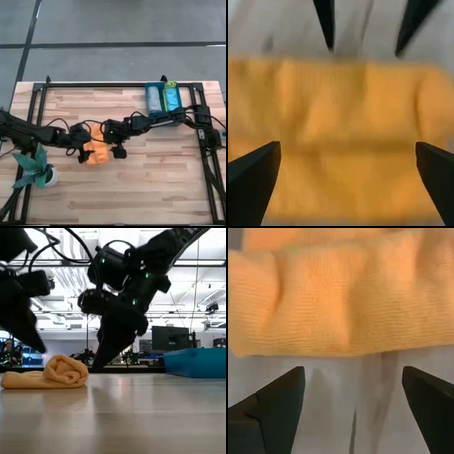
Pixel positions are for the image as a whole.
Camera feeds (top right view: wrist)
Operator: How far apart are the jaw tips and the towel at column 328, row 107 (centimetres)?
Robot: 4.5 centimetres
